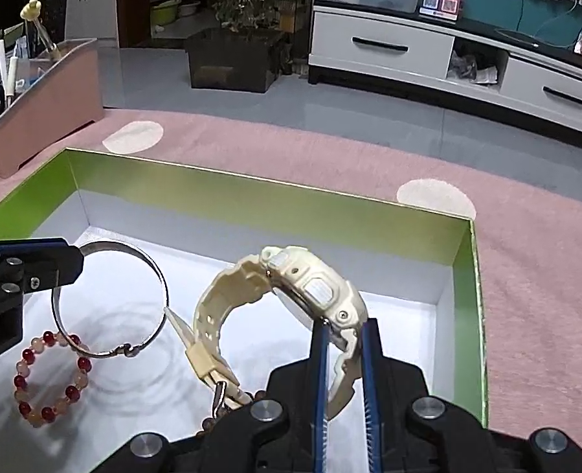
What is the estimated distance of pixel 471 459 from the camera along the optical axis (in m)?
0.059

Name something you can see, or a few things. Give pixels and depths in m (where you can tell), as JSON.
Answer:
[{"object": "red-and-peach bead bracelet", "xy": [49, 380]}, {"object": "cream watch", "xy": [287, 282], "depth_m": 0.131}]

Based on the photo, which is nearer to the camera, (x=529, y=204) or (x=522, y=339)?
(x=522, y=339)

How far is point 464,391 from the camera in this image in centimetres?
14.4

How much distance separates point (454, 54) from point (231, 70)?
95.5 cm

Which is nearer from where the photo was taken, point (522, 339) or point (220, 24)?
point (522, 339)

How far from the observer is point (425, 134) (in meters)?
1.415

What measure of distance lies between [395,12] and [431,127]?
20.09 inches

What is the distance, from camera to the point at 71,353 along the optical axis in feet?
0.688

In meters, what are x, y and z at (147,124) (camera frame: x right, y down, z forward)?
(-0.171, -0.129, 0.436)

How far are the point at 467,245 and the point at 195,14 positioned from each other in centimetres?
363.0

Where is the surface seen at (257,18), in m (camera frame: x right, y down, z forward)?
(-0.184, -1.019, 1.679)

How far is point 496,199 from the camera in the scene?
0.339 meters

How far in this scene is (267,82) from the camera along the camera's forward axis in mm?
1643

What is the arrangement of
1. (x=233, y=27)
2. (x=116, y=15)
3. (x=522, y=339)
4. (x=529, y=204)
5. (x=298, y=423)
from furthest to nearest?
(x=116, y=15)
(x=233, y=27)
(x=529, y=204)
(x=522, y=339)
(x=298, y=423)

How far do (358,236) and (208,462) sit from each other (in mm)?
175

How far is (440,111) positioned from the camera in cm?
158.0

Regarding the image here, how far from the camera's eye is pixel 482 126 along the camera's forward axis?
1506 millimetres
